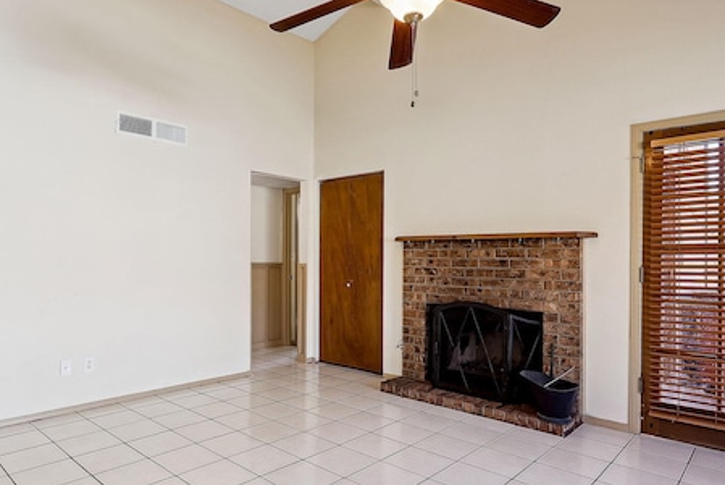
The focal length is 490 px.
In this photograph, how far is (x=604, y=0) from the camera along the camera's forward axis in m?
3.79

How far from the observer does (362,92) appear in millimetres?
5213

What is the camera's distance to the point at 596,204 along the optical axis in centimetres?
381

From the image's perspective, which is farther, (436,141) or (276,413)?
(436,141)

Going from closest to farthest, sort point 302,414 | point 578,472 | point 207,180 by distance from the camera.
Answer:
point 578,472 → point 302,414 → point 207,180

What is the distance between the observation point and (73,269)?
3.55 m

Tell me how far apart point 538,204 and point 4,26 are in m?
4.16

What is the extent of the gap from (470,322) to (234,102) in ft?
10.0

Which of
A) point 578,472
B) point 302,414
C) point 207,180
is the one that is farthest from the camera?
point 207,180

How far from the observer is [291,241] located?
21.1ft

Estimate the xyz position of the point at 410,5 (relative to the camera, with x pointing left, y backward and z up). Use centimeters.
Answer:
(-21, -230, 107)

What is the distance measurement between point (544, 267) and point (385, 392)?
173 centimetres

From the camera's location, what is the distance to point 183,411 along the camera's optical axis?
3669mm

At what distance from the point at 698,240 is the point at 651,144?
2.30 ft

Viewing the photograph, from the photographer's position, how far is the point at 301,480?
258cm

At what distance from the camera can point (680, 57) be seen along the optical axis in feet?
11.6

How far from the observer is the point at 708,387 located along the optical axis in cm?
336

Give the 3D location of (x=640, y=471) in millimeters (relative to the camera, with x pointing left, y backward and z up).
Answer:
(-1596, -2996, -1336)

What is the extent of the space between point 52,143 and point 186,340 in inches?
78.5

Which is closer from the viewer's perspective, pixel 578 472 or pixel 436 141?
pixel 578 472

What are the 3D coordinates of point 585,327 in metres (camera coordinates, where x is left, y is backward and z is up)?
(-1.64, -3.84, -0.64)

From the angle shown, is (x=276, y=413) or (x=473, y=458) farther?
(x=276, y=413)

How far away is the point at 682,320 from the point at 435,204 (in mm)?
2043
